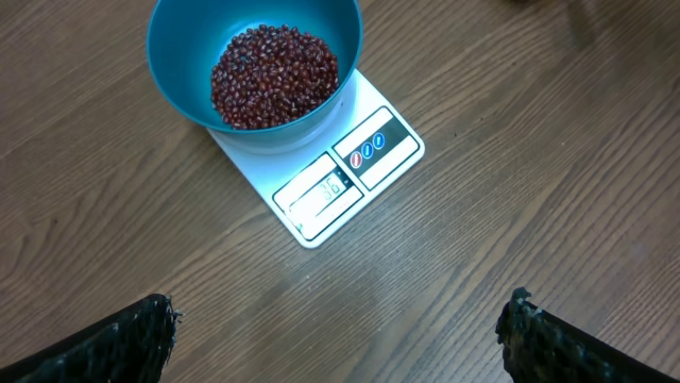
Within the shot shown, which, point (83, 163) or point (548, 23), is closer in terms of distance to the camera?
point (83, 163)

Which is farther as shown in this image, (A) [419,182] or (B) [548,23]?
(B) [548,23]

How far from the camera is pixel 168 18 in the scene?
0.915ft

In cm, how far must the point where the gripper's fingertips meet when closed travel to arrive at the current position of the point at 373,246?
23.7

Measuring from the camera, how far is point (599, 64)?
36.9 centimetres

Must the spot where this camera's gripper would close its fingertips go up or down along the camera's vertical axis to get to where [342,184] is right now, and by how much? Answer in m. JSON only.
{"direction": "up", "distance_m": 0.041}

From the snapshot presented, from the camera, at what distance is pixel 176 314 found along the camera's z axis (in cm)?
31.9

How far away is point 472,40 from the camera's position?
0.378 meters

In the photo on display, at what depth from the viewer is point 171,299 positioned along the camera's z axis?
1.057 ft

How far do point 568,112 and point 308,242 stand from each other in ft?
0.984

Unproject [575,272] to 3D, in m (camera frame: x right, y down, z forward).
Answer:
(0.219, 0.075, 0.322)

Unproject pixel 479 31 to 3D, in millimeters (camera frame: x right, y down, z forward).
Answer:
(153, -179, 381)

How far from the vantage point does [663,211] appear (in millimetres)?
333

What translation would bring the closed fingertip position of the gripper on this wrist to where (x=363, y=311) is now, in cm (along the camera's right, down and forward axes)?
(2.1, 7.5, 22.2)

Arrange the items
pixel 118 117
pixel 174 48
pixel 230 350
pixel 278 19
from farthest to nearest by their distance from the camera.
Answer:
pixel 118 117, pixel 278 19, pixel 230 350, pixel 174 48

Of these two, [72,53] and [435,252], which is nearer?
[435,252]

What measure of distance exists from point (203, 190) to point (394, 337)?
23.2 cm

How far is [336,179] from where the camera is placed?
0.326 meters

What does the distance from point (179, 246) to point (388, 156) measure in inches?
8.67

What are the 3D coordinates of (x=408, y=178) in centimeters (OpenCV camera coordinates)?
(6.6, -1.4, 34.4)

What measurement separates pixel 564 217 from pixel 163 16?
1.315ft

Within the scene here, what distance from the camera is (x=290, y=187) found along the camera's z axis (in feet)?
1.057

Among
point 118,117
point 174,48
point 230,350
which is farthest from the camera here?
point 118,117

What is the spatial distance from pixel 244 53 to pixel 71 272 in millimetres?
269

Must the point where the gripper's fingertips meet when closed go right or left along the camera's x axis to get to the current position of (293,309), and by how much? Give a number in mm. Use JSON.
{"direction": "left", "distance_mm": 44}

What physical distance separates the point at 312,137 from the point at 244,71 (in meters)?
0.088

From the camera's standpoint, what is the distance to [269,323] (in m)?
0.316
